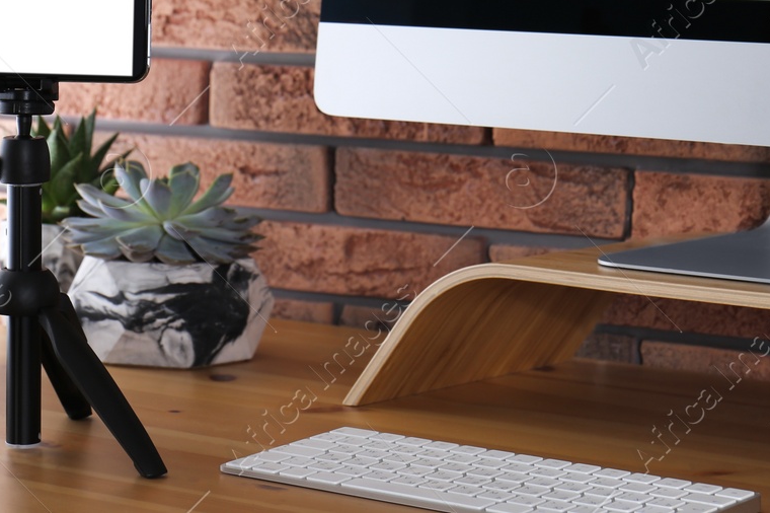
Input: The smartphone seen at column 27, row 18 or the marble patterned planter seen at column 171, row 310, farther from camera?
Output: The marble patterned planter.
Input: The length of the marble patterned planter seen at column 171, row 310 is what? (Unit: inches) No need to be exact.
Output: About 5 inches.
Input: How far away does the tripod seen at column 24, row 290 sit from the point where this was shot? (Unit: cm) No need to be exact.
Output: About 139 centimeters.
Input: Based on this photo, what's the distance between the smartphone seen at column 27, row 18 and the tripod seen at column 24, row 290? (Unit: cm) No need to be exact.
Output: About 16 centimeters.
